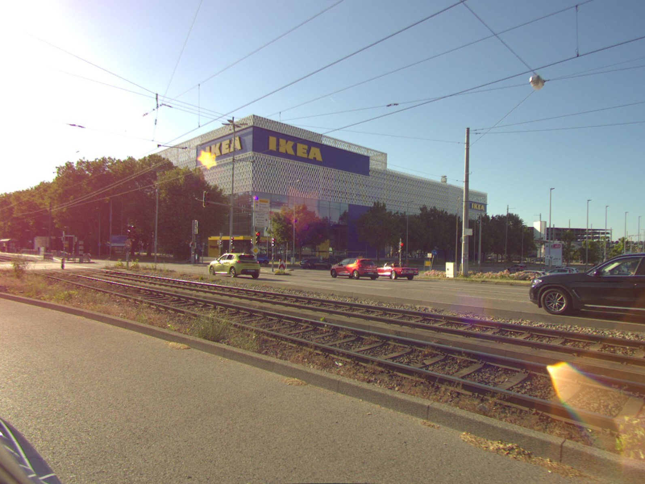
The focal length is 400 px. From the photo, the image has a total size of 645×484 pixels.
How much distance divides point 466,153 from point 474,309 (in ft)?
78.7

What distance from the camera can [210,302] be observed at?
1291 centimetres

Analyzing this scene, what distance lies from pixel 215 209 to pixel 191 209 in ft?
17.9

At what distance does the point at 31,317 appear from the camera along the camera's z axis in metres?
8.18

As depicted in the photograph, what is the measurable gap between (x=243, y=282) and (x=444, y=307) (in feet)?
37.2

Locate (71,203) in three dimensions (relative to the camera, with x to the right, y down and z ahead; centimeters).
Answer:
(-4882, -721, 7953)

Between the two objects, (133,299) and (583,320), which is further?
(133,299)

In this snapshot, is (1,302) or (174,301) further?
(174,301)

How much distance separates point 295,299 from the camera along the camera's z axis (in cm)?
1427

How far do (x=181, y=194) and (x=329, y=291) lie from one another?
64.6 metres

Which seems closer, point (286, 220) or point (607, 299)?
point (607, 299)

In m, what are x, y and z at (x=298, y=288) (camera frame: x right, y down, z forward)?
(-1.00, 1.88, 16.75)

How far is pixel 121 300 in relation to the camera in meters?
12.4

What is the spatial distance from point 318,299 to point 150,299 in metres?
5.79

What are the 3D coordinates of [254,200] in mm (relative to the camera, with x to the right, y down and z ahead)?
(-5797, -3430, 34549)

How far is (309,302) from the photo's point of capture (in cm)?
1320

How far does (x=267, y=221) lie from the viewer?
116 ft

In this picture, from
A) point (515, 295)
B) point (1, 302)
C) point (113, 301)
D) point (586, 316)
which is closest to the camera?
point (586, 316)

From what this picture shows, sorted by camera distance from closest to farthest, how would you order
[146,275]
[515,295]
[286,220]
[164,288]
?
[515,295] < [164,288] < [146,275] < [286,220]

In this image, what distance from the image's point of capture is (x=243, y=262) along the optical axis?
23.4 m

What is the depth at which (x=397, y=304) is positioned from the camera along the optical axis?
12.6 m

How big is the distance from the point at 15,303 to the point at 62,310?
2.39m

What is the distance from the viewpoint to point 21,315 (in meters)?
8.40
